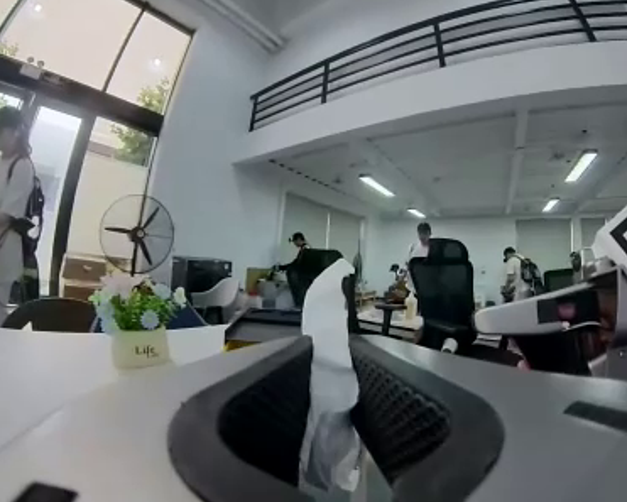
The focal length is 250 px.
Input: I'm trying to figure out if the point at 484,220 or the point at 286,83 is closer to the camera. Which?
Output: The nearer one is the point at 286,83.
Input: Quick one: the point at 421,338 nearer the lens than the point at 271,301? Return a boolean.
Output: true
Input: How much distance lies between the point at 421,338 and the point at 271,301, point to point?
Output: Somewhere around 287 centimetres.
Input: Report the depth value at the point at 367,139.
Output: About 302 centimetres.
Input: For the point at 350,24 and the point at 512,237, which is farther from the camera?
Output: That's the point at 512,237.
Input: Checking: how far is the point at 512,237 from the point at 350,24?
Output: It's about 565 centimetres.
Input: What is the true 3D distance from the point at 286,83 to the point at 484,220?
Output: My estimate is 539 centimetres.
